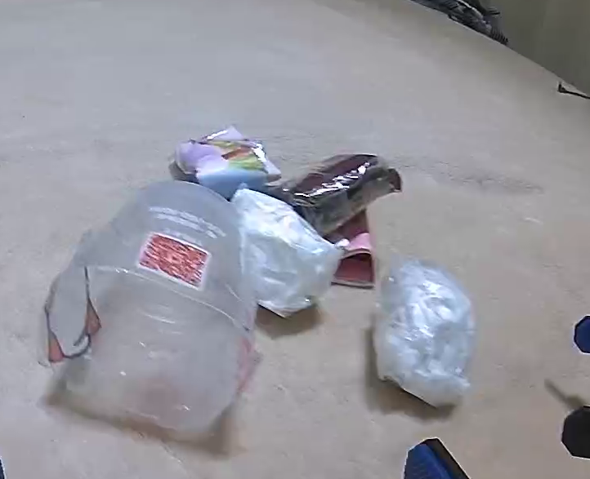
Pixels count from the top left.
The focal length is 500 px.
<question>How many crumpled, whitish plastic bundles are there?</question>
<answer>There are two crumpled whitish plastic bundles.</answer>
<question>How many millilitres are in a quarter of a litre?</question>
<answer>250 millilitres</answer>
<question>Report the depth difference of the surface at (342, 105) with respect to the surface at (569, 394). A rough figure will do.</question>
<answer>The surface at (342, 105) is farther by 19 cm.</answer>
<question>How much more distant from the viewpoint is the surface at (118, 8) than the spot near (159, 309)? A rough figure will do.</question>
<answer>The surface at (118, 8) sits 45 cm further back.</answer>
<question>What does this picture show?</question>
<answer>It shows a small group of plastic packaging on a pale beige surface, including a clear printed piece with a red label, crumpled whitish plastic, a colourful packet and a dark brown wrapper.</answer>
<question>What depth does the camera see the surface at (513, 120) at? A rough figure will do.</question>
<answer>Maybe 56 cm.</answer>
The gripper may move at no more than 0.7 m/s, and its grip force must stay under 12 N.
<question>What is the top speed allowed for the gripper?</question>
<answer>The gripper may move at up to 0.7 m/s.</answer>
